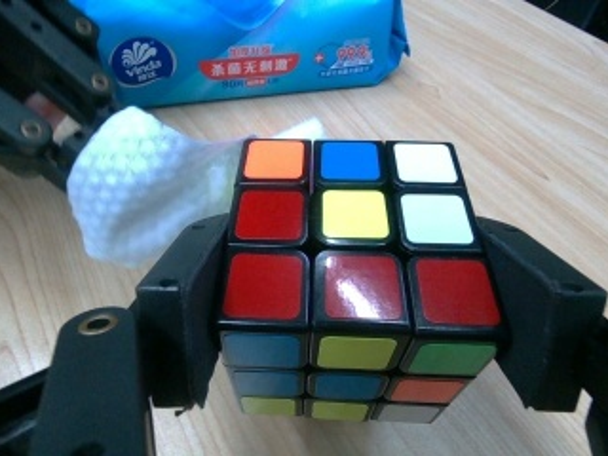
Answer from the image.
<question>Does the multicoloured black-framed puzzle cube measure less than 63 mm from side to side? Write 1 for yes and 0 for no.</question>
<answer>1</answer>
<question>Tell me which of the wipe at [152, 177] and the multicoloured black-framed puzzle cube sits nearer to the lens.</question>
<answer>multicoloured black-framed puzzle cube</answer>
